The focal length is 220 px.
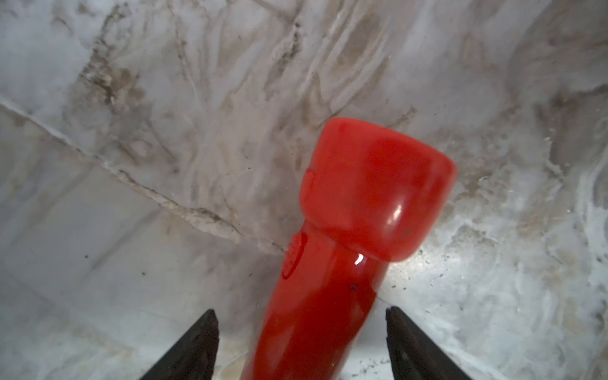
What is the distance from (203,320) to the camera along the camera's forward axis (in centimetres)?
8.2

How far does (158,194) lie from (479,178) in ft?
0.475

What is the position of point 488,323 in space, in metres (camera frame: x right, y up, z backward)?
(0.086, -0.058, -0.099)

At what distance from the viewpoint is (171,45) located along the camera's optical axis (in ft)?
0.312

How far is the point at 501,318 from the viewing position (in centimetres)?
9.9

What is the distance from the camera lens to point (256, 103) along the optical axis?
9.6 centimetres

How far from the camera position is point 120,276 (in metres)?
0.106

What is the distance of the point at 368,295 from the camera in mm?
67

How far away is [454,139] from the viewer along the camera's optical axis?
3.67 inches

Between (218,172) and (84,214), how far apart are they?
7.1 cm

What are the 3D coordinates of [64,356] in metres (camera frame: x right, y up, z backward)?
(-0.130, -0.084, -0.111)

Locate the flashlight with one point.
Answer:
[370,197]

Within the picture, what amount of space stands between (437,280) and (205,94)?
0.131m

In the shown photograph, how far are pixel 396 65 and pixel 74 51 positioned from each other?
14.2cm

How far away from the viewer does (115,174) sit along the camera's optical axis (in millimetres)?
101
